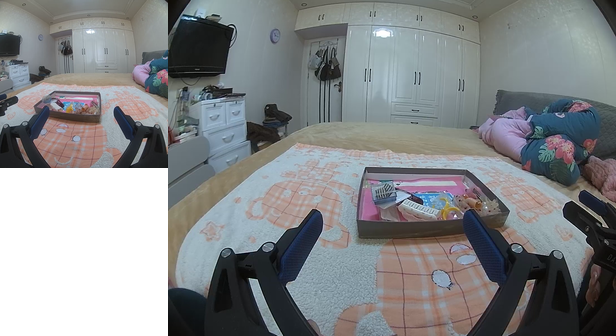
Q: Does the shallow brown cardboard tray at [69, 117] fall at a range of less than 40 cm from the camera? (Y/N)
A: Y
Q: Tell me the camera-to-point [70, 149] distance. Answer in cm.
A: 15.1 cm
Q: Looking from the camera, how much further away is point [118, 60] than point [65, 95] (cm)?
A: 205.2 cm
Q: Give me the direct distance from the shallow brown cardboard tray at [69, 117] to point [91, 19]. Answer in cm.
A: 331.0 cm
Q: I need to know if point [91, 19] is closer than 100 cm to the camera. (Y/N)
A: N
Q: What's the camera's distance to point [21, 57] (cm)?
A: 150.5 cm
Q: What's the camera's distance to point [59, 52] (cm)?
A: 333.7 cm
